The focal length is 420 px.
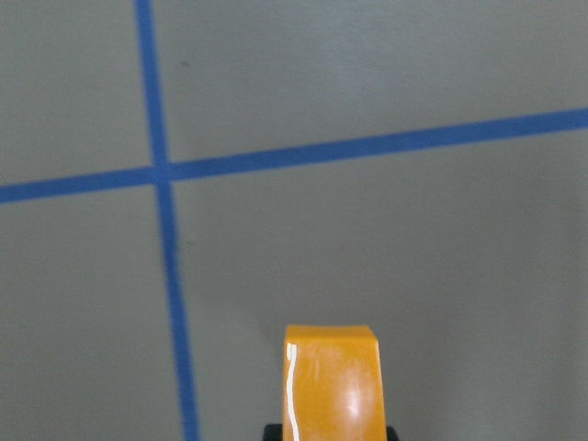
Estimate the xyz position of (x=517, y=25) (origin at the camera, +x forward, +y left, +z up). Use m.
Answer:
(0.211, -0.111, 0.096)

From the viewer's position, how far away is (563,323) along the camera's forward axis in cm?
20.8

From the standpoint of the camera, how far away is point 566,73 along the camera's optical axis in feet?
0.682

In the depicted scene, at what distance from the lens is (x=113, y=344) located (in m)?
0.235

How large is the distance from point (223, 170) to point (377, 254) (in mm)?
92

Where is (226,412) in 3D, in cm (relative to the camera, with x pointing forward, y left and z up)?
(22.7, 3.7, -10.3)

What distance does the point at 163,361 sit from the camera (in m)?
0.232

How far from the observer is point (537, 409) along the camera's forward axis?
20.9 cm

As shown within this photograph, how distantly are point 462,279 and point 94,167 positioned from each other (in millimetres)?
206

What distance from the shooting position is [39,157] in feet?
0.791

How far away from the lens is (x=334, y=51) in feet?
0.726

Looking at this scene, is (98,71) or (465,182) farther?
(98,71)

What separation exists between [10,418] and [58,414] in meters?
0.031

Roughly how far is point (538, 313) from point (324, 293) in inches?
4.16

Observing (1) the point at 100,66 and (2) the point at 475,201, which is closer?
(2) the point at 475,201

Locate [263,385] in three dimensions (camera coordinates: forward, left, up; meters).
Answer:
(0.224, 0.017, -0.088)

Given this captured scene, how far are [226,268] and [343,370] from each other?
0.104 m

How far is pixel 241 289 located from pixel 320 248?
0.048m

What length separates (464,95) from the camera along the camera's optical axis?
21.4 centimetres

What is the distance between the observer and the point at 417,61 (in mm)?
216
